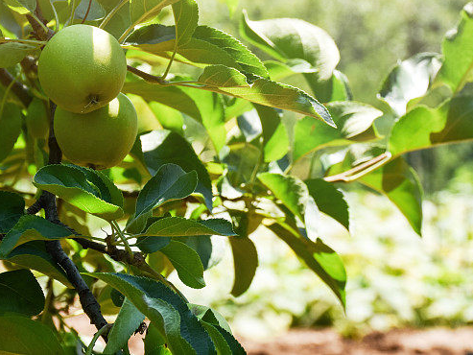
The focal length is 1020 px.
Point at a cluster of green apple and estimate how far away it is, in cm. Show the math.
Pixel: (88, 95)
Edge pixels: (71, 26), (104, 168)
Size in pixels = sqrt((104 - 71)**2 + (168 - 26)**2) = 146 px
Actual size ~ 9.1 cm
Depth = focal length * actual size / size in pixels = 1020 * 9.1 / 146 = 63.6 cm
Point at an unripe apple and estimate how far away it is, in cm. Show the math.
Pixel: (82, 68)
Edge pixels: (46, 93), (118, 42)
Size in pixels = sqrt((118 - 46)**2 + (93 - 42)**2) = 88 px
Actual size ~ 5.4 cm
Depth = focal length * actual size / size in pixels = 1020 * 5.4 / 88 = 62.6 cm
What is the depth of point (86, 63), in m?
0.619
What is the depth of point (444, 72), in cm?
88.2
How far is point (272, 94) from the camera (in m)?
0.669
